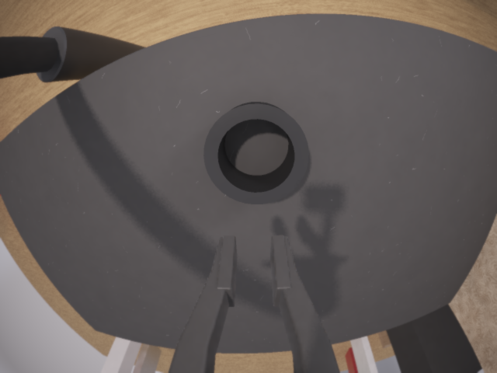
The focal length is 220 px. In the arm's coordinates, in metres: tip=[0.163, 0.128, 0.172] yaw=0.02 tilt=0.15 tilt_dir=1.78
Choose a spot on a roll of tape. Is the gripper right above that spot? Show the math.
Roll of tape: at (252, 183)
Spot straight below the gripper: (256, 167)
Error right in the picture ≈ -0.004 m
Error up in the picture ≈ -0.010 m
Picture right, in the arm's axes = (cos(yaw), sin(yaw)) = (cos(0.02), sin(0.02)) = (1.000, 0.020)
Picture up, in the arm's axes = (-sin(yaw), cos(yaw)) = (-0.020, 1.000)
Move = error right × picture right + error up × picture up = -0.004 × (1.000, 0.020) + (-0.010) × (-0.020, 1.000) = (-0.004, -0.010) m
Target = tip + move = (0.163, 0.128) + (-0.004, -0.010) = (0.159, 0.118) m
Distance to move = √((-0.004)² + (-0.010)²) = 0.011 m
Lined up (within 0.02 m)? 0.011 < 0.02, so yes
